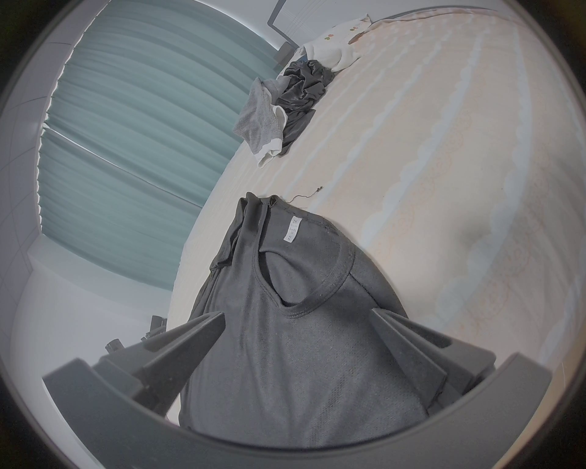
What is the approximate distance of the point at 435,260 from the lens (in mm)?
77

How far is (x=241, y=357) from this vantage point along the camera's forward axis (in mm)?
166

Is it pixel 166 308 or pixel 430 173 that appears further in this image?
pixel 166 308

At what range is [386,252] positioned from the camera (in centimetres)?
10.5

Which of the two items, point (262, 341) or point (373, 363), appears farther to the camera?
point (262, 341)

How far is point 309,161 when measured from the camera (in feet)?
0.75

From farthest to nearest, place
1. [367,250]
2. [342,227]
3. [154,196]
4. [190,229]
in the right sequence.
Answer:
[190,229] → [154,196] → [342,227] → [367,250]

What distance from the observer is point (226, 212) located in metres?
0.49

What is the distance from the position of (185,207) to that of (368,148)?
6.090ft

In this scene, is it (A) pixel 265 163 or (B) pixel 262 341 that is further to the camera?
(A) pixel 265 163

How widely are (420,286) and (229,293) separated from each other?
0.824ft

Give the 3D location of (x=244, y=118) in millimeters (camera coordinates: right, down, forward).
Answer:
(-129, -310, 355)

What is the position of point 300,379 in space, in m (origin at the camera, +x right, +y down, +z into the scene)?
(0.007, 0.122, 0.105)

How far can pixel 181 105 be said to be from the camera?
951 mm

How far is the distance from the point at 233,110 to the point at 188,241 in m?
1.22

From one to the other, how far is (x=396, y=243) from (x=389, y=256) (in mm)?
10

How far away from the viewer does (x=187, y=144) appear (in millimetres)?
1177

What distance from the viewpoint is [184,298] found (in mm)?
571

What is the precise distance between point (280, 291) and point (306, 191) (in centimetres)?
12.8

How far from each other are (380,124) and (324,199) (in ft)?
0.38

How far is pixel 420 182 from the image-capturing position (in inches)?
3.92

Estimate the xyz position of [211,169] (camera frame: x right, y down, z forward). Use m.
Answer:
(-0.800, -0.646, 1.398)

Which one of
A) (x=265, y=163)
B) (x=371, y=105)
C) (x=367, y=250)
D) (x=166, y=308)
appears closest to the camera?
(x=367, y=250)
